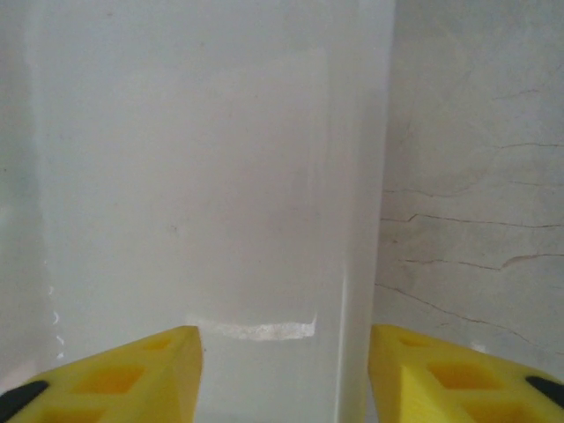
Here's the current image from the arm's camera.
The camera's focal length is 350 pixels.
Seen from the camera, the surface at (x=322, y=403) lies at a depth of 14.6 centimetres.
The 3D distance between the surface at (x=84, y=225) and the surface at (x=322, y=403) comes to 13.5 centimetres.
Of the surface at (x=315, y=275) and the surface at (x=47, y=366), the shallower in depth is the surface at (x=315, y=275).
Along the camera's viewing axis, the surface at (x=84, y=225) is 16.3 centimetres out.
